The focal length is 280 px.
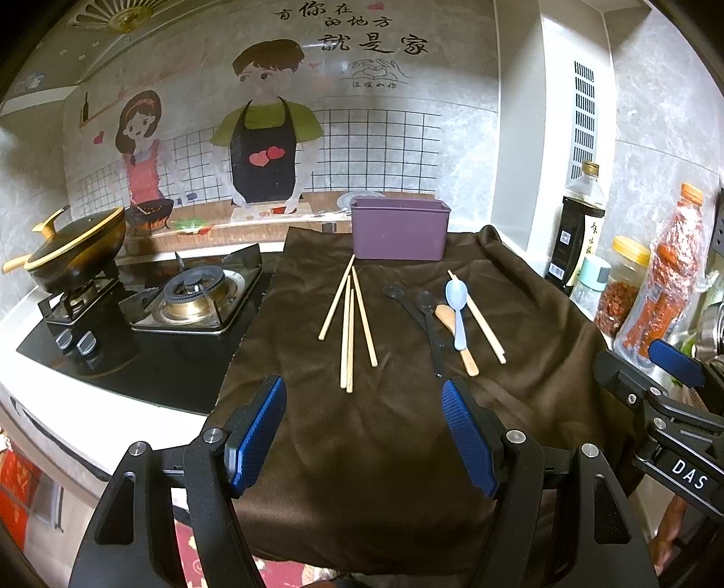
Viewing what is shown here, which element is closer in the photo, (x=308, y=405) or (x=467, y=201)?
(x=308, y=405)

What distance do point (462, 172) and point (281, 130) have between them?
42.5cm

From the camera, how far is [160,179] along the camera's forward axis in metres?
0.542

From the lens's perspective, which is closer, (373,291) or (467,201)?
(373,291)

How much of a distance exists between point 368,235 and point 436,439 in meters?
0.385

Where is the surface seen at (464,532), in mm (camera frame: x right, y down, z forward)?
(75, 168, 144)

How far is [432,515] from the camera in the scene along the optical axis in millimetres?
160

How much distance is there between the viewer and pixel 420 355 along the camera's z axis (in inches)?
12.47

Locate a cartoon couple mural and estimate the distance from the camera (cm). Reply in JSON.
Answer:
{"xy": [235, 135], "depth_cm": 50.7}

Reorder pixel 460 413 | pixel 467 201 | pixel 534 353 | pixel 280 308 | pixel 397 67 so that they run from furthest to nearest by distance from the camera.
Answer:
pixel 467 201 → pixel 397 67 → pixel 280 308 → pixel 534 353 → pixel 460 413

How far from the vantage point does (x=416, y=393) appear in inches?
10.63

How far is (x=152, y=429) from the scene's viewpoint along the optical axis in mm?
210

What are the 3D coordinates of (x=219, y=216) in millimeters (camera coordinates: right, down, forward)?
(-365, -225, 614)

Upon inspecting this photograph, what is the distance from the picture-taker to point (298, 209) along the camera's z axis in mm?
617

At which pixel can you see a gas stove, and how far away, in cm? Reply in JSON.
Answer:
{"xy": [195, 298], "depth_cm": 37.2}

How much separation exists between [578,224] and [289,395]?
19.33 inches

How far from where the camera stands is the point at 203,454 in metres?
0.062

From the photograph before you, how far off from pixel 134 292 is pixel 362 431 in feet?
1.816

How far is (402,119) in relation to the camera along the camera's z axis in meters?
0.503
